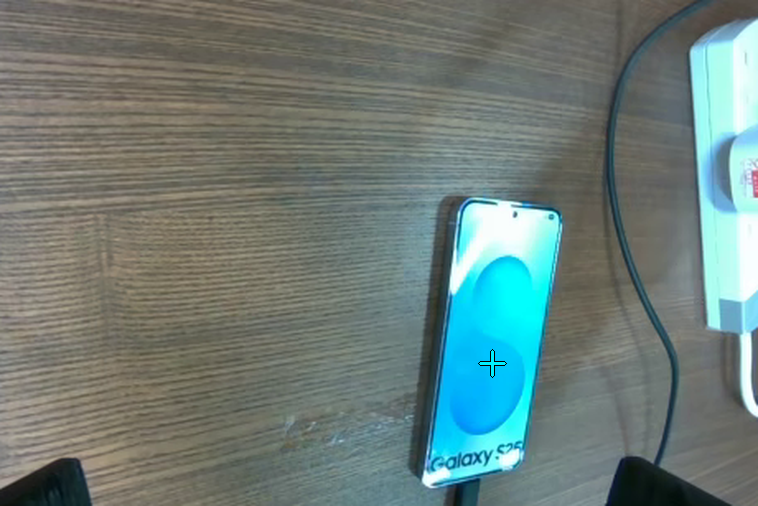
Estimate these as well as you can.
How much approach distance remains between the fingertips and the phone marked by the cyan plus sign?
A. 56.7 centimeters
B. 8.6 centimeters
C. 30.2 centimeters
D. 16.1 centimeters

D. 16.1 centimeters

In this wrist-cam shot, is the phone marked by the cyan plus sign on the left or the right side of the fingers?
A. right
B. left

A. right

